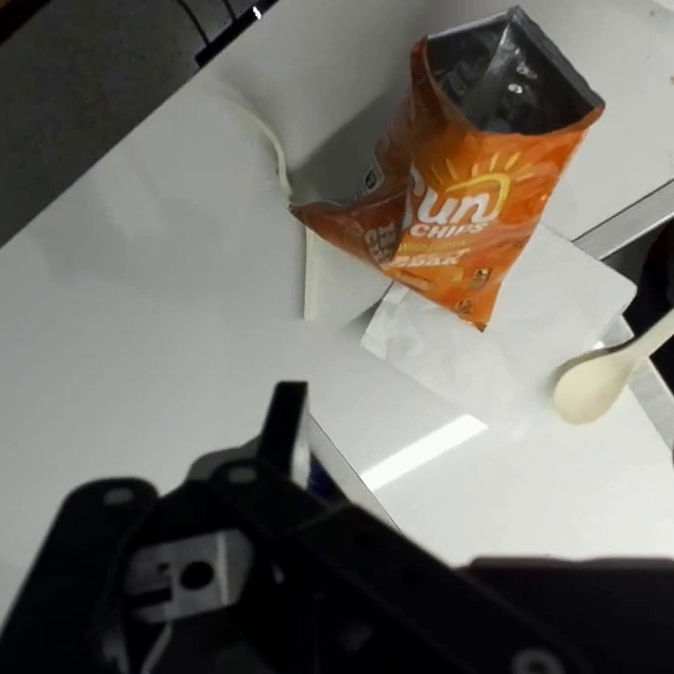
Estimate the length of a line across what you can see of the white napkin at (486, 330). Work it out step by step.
Physical size: about 12.1 cm
Edges: (443, 398), (550, 232)
Apparent size = sqrt((550 - 443)^2 + (398 - 232)^2) = 197 px
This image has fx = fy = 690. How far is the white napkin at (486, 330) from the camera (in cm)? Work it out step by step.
Distance = focal length * physical size / apparent size = 690 * 12.1 / 197 = 42.4 cm
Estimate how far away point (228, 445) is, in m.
0.479
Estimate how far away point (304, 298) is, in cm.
43.4
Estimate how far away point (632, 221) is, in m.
0.383
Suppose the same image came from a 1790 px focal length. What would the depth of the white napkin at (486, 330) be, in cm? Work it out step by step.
Distance = focal length * physical size / apparent size = 1790 * 12.1 / 197 = 109.9 cm
